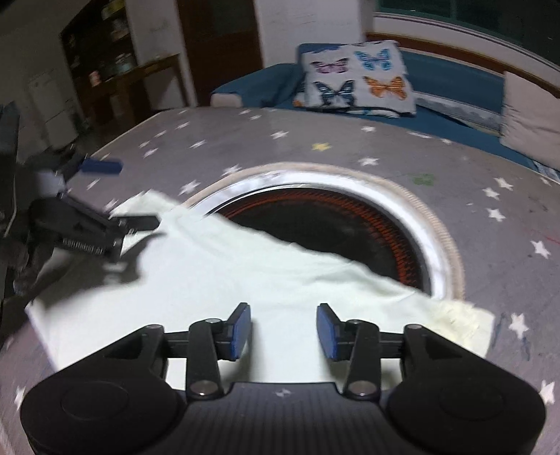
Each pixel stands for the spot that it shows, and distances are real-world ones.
Measured point to point, the spot at (x=163, y=223) and the spot at (x=331, y=18) are 187.1 cm apart.
Of the spot at (x=447, y=180) and the spot at (x=331, y=18), nearest the camera position is the spot at (x=447, y=180).
In this photo, of the spot at (x=266, y=239) and the spot at (x=220, y=95), the more distant one is the spot at (x=220, y=95).
